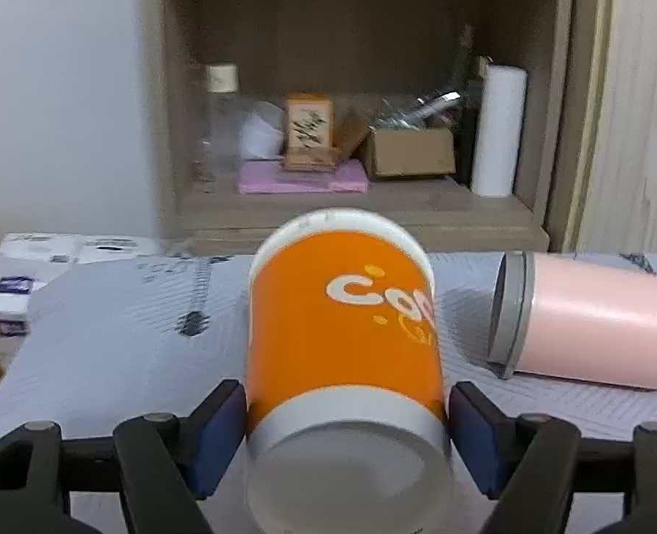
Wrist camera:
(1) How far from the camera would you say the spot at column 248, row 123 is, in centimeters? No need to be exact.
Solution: The camera is 78 centimeters from the spot at column 248, row 123.
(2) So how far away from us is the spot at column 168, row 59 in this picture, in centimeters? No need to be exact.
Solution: About 58 centimeters from the camera.
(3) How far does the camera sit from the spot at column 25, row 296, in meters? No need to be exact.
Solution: Depth: 0.73 meters.
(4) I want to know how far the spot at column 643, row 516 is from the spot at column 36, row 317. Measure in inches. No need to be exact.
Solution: My estimate is 13 inches.
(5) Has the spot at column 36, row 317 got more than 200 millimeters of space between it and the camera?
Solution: Yes
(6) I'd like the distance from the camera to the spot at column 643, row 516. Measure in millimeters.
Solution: The spot at column 643, row 516 sits about 60 millimeters away.
